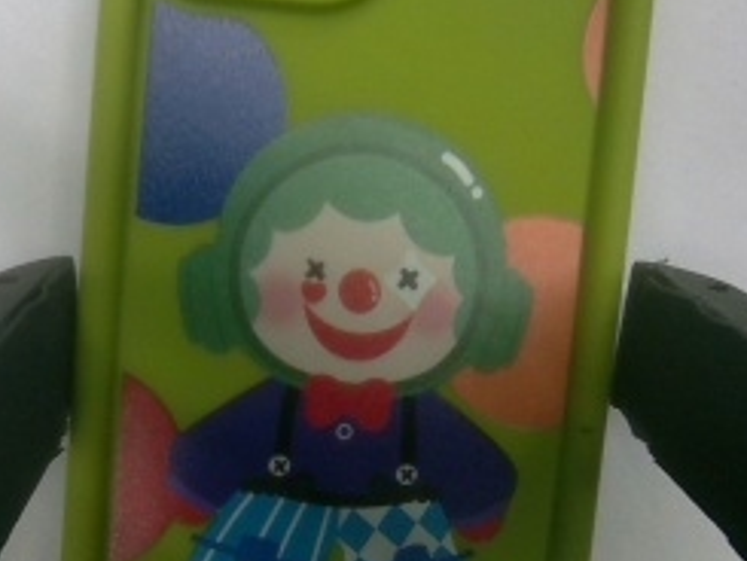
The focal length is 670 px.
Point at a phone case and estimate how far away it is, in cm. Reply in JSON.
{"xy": [370, 86], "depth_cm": 8.2}
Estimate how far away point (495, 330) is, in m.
0.084
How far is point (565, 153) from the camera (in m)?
0.083
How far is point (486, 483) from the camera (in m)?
0.086
